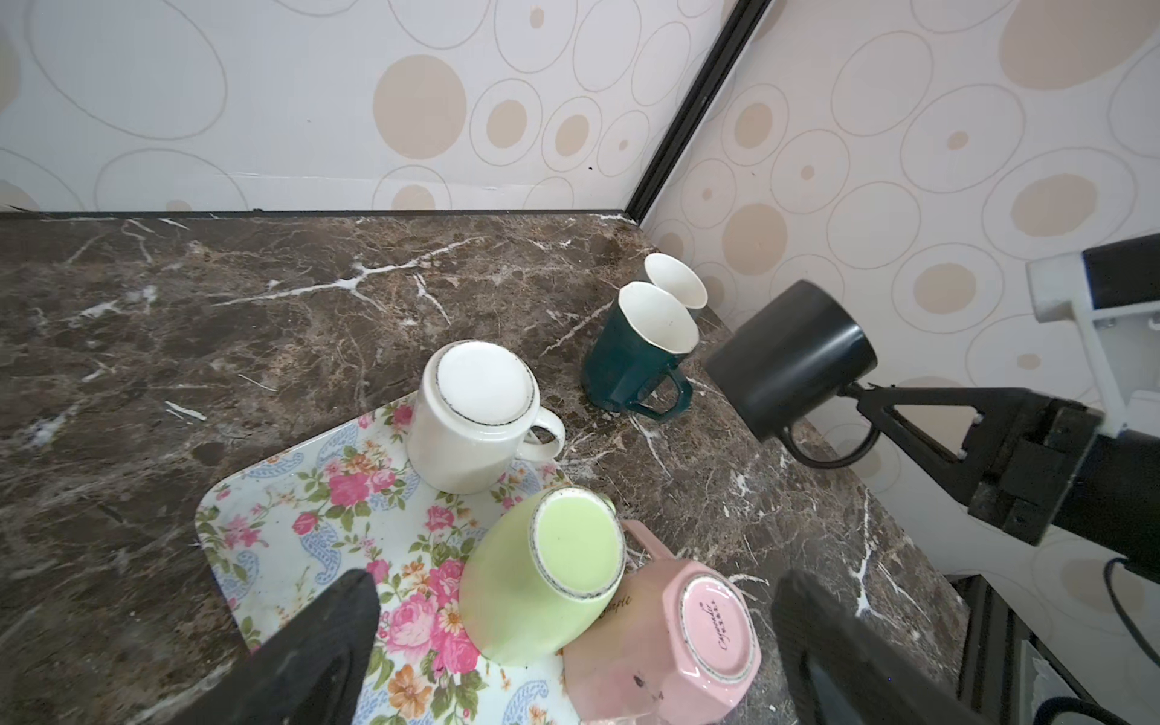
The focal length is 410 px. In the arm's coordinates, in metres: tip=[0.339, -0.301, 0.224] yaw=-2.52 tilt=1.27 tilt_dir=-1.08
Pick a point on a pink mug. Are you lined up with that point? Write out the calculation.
Pink mug: at (666, 658)
Going straight down, the gripper lands at: (431, 704)
Gap right in the picture ≈ 0.097 m
Gap up in the picture ≈ 0.012 m
Picture right, in the arm's axes = (cos(yaw), sin(yaw)) = (cos(-2.52), sin(-2.52)) = (-0.813, -0.582)
Picture up, in the arm's axes = (-sin(yaw), cos(yaw)) = (0.582, -0.813)
Move = gap right × picture right + gap up × picture up = 0.097 × (-0.813, -0.582) + 0.012 × (0.582, -0.813) = (-0.072, -0.066) m
Goal = tip + move = (0.339, -0.301) + (-0.072, -0.066) = (0.267, -0.367) m
Distance to move = √((-0.072)² + (-0.066)²) = 0.098 m
Lined up (within 0.02 m)? 0.098 ≥ 0.02, so no
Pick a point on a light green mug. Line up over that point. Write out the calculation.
Light green mug: at (545, 565)
Going straight down, the gripper lands at: (431, 704)
Gap right in the picture ≈ 0.030 m
Gap up in the picture ≈ 0.044 m
Picture right, in the arm's axes = (cos(yaw), sin(yaw)) = (cos(-2.52), sin(-2.52)) = (-0.813, -0.582)
Picture up, in the arm's axes = (-sin(yaw), cos(yaw)) = (0.582, -0.813)
Move = gap right × picture right + gap up × picture up = 0.030 × (-0.813, -0.582) + 0.044 × (0.582, -0.813) = (0.001, -0.053) m
Goal = tip + move = (0.339, -0.301) + (0.001, -0.053) = (0.340, -0.354) m
Distance to move = √(0.001² + (-0.053)²) = 0.053 m
Already lined up (within 0.02 m)? 0.053 ≥ 0.02, so no
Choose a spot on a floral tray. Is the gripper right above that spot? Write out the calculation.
Floral tray: at (332, 507)
Going straight down, the gripper lands at: (431, 704)
Gap right in the picture ≈ -0.088 m
Gap up in the picture ≈ 0.094 m
Picture right, in the arm's axes = (cos(yaw), sin(yaw)) = (cos(-2.52), sin(-2.52)) = (-0.813, -0.582)
Picture up, in the arm's axes = (-sin(yaw), cos(yaw)) = (0.582, -0.813)
Move = gap right × picture right + gap up × picture up = -0.088 × (-0.813, -0.582) + 0.094 × (0.582, -0.813) = (0.126, -0.025) m
Goal = tip + move = (0.339, -0.301) + (0.126, -0.025) = (0.465, -0.326) m
Distance to move = √(0.126² + (-0.025)²) = 0.128 m
Lined up (within 0.02 m)? 0.128 ≥ 0.02, so no
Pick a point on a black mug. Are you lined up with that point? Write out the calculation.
Black mug: at (795, 358)
Going straight down, the gripper lands at: (431, 704)
Gap right in the picture ≈ 0.166 m
Gap up in the picture ≈ 0.156 m
Picture right, in the arm's axes = (cos(yaw), sin(yaw)) = (cos(-2.52), sin(-2.52)) = (-0.813, -0.582)
Picture up, in the arm's axes = (-sin(yaw), cos(yaw)) = (0.582, -0.813)
Move = gap right × picture right + gap up × picture up = 0.166 × (-0.813, -0.582) + 0.156 × (0.582, -0.813) = (-0.044, -0.223) m
Goal = tip + move = (0.339, -0.301) + (-0.044, -0.223) = (0.295, -0.524) m
Distance to move = √((-0.044)² + (-0.223)²) = 0.227 m
Lined up (within 0.02 m)? 0.227 ≥ 0.02, so no
